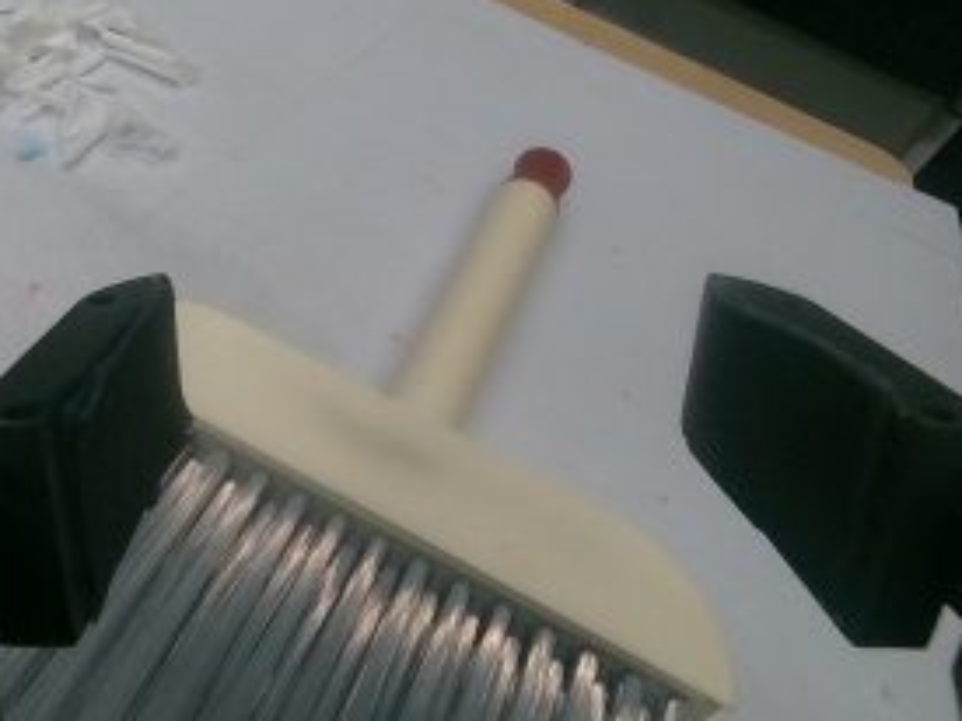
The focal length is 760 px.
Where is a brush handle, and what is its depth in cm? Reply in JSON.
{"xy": [442, 372], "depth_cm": 21.4}
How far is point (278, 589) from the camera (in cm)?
15.6
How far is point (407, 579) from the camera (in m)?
0.16
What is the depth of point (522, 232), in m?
0.26
